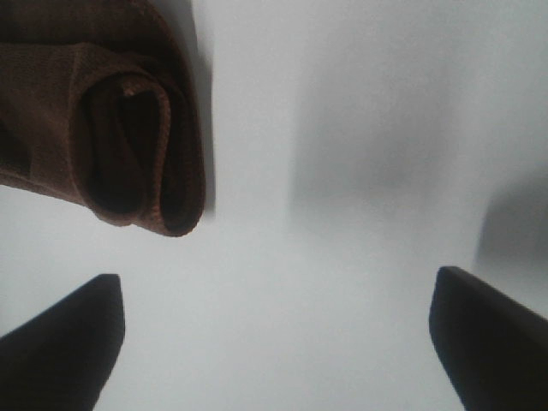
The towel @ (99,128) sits 10.3cm from the gripper's fingertips.
